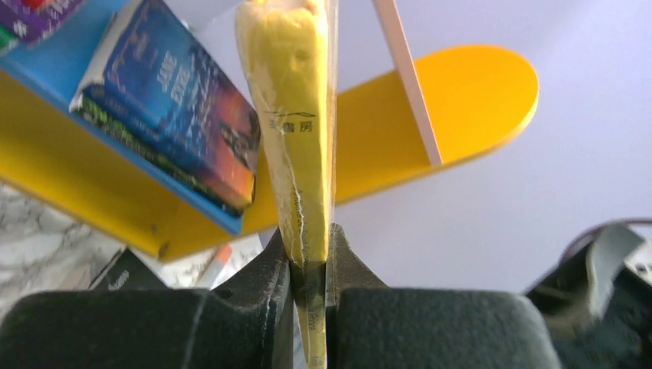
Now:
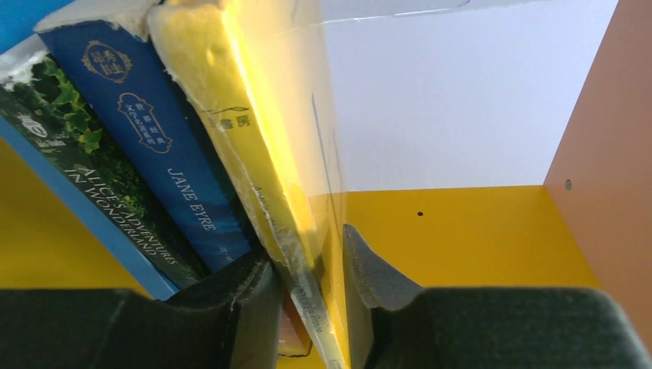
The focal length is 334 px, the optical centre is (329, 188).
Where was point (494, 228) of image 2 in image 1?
[361, 108]
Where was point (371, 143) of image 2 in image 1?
hidden
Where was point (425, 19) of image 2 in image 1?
out of view
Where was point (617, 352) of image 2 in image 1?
on the gripper
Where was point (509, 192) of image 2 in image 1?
[372, 82]
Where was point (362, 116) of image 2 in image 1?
hidden
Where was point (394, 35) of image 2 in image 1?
out of view
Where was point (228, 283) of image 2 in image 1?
on the gripper
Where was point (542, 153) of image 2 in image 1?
[435, 41]
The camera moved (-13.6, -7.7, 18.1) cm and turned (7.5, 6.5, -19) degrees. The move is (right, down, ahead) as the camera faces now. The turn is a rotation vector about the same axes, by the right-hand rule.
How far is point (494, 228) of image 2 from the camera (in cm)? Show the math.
Same point in image 1: (361, 108)
Lens distortion: small
Corrected for the turn = (361, 108) rotated by (-7.5, -6.5, 19) degrees = (340, 161)
Shift in x = 340 - 494 = -154 px
Pixels from centre = 340 - 329 = 11 px
Depth = (focal length * move right - pixels from centre * move ahead) / shift = (334 * (-13.6) - 11 * 18.1) / (-154) = (-4542.4 - 199.1) / (-154) = -4741.5 / (-154) = 30.8 cm
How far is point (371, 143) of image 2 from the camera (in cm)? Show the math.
Same point in image 1: hidden, so can't triangulate
Depth by eye: about 56.5 cm
